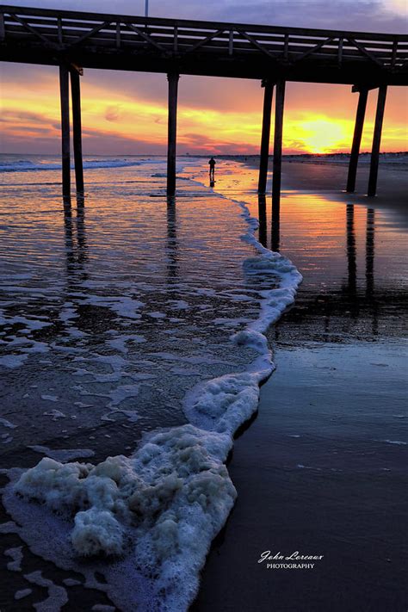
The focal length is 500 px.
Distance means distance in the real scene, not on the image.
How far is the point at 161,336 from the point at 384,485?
2.34 m

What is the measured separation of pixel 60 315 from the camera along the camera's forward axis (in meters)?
4.62

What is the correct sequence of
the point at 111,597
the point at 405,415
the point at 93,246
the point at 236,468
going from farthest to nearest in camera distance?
the point at 93,246
the point at 405,415
the point at 236,468
the point at 111,597

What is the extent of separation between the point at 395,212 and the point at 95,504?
13053 millimetres

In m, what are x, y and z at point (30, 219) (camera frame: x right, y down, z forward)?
(-4.16, -2.08, 12.11)

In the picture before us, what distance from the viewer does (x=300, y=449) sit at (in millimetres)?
2406

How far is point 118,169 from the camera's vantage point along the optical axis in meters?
51.5

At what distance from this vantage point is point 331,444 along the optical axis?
2.45 m

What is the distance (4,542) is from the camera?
1831mm

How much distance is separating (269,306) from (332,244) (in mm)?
3881

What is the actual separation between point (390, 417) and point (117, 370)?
5.74 ft

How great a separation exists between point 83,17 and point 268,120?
26.2 feet

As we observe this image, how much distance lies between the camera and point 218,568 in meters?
1.73

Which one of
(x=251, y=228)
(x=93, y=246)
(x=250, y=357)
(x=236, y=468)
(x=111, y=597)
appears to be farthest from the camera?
(x=251, y=228)

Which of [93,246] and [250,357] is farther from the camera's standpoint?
[93,246]

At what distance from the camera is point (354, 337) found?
397 cm

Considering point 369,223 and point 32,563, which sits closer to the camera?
point 32,563

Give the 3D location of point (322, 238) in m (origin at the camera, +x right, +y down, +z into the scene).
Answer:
(2.14, -1.23, 9.15)

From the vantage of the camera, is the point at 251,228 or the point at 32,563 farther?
the point at 251,228

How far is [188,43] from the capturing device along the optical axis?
14023 mm

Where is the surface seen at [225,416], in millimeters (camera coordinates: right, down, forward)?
(120, 601, 2754)

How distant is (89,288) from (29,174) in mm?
35931

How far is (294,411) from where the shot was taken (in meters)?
2.81
